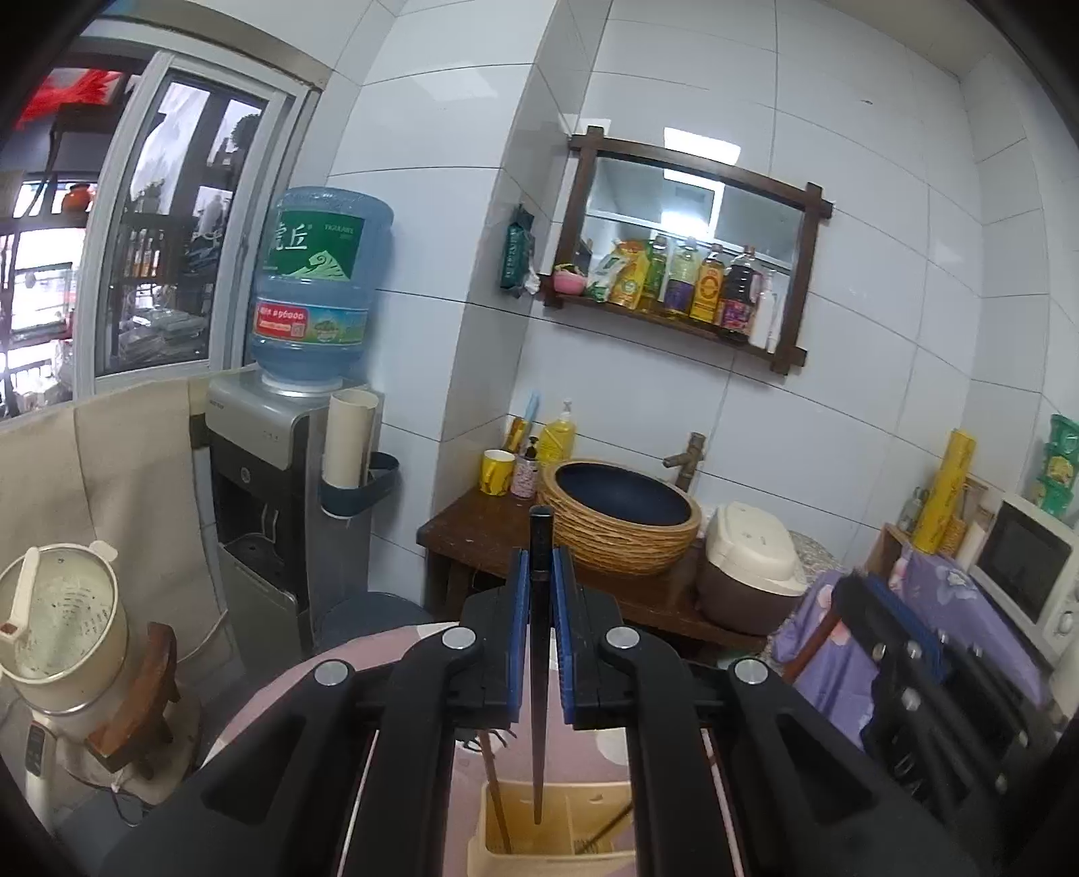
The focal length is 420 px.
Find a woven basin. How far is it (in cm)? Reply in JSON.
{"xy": [593, 522], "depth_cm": 78.2}
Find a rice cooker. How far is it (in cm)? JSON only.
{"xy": [750, 579], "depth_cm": 66.0}
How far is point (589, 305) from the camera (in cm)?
101.7
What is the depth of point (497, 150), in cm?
68.2
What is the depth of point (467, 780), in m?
0.352
